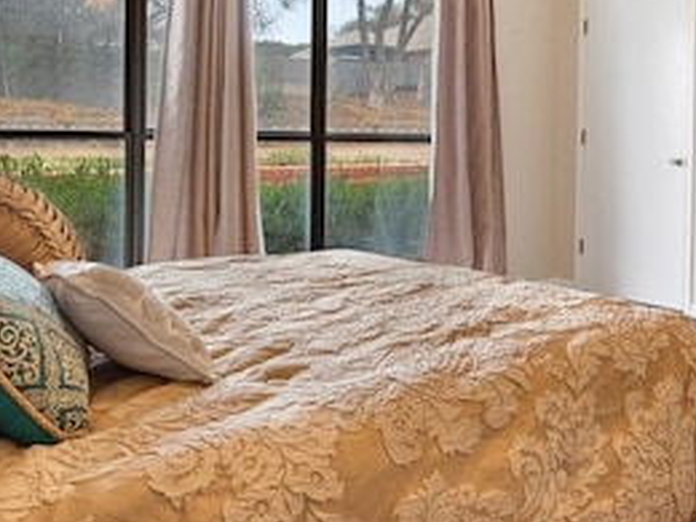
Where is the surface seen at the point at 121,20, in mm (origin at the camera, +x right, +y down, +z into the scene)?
(-956, -1076, 3634)

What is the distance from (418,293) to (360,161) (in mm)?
2562

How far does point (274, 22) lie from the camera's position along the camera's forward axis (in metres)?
4.07

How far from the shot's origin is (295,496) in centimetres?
114

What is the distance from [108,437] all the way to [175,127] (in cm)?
252

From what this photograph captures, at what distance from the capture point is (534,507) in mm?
1331

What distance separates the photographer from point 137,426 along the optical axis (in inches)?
49.2

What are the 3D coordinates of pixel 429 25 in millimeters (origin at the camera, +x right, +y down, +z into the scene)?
(485, -1421, 4561)

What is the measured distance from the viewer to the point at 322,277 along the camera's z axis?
2.26 meters

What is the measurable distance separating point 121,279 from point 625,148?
12.9ft

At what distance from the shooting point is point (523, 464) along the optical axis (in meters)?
1.34

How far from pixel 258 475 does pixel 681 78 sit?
3.99 m

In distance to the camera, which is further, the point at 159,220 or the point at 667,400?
the point at 159,220

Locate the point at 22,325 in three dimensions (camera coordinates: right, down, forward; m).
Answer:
(-0.43, 0.08, 1.26)

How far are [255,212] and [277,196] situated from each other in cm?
48

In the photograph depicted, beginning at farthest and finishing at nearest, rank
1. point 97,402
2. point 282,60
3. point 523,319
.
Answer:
point 282,60, point 523,319, point 97,402

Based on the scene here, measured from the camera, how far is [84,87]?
360 cm

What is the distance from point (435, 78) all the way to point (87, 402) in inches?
138

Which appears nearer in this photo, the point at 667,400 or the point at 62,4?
the point at 667,400

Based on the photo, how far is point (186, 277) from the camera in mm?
2308

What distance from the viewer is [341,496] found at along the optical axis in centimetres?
117

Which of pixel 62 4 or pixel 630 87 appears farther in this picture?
pixel 630 87

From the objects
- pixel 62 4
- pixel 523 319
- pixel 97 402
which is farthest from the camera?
pixel 62 4
